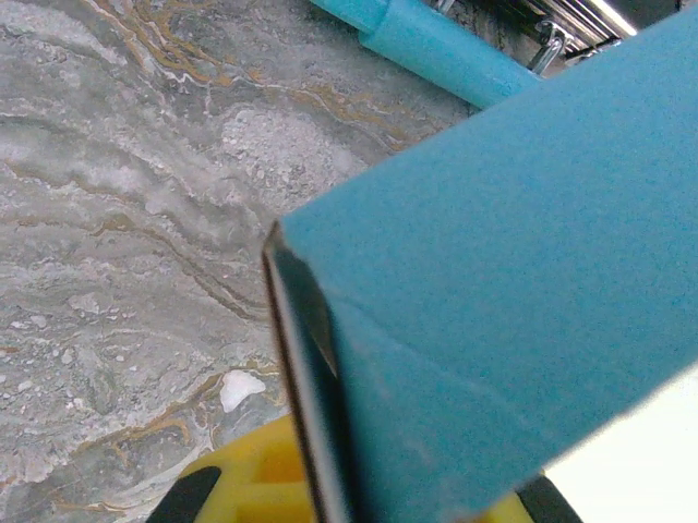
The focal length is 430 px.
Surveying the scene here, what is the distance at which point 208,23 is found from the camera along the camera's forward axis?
7.47 inches

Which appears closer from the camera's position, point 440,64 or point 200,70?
point 200,70

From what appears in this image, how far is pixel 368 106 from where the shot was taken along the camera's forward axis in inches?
9.40

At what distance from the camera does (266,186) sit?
0.207 meters

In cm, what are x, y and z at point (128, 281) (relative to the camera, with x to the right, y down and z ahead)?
(-9.3, 0.8, 17.5)

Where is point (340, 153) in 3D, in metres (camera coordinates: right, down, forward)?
(-0.007, -0.059, 0.230)

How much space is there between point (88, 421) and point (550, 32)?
340mm

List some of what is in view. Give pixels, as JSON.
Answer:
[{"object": "teal panel", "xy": [513, 272]}]

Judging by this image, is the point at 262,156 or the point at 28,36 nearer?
the point at 28,36

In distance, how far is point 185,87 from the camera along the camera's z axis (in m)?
0.185

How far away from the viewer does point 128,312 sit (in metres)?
0.175

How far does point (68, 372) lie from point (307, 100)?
0.529ft

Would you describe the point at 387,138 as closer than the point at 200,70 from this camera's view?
No

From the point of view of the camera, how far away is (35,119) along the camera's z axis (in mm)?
156

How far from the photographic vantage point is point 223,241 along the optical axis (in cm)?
19.6

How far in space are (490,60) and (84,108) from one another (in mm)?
208

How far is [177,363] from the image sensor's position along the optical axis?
186mm

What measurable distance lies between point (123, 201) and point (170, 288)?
4.0 centimetres
